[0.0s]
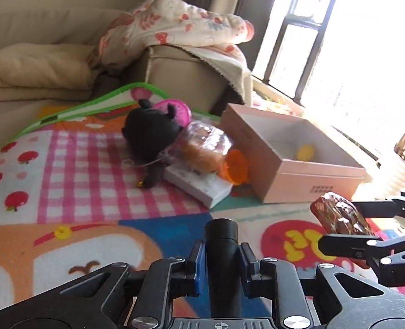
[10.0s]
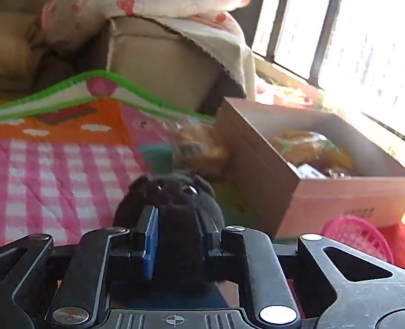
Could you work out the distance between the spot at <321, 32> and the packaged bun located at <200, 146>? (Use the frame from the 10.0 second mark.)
about 106.8 in
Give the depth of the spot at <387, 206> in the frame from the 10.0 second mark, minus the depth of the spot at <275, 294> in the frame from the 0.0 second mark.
11.3 in
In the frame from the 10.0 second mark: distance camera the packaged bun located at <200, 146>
about 14.9 in
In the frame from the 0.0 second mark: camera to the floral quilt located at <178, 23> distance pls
about 21.7 in
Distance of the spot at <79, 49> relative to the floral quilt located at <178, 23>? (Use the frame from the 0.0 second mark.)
about 14.5 in
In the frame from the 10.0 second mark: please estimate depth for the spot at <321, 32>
about 104.9 in
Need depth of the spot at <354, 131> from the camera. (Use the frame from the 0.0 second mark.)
about 86.3 in
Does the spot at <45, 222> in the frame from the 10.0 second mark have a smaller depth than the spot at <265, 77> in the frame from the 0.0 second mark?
yep
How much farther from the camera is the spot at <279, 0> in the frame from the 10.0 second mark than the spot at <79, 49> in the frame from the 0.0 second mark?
94.0 in
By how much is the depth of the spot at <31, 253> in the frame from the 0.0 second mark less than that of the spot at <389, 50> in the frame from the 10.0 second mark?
79.8 in
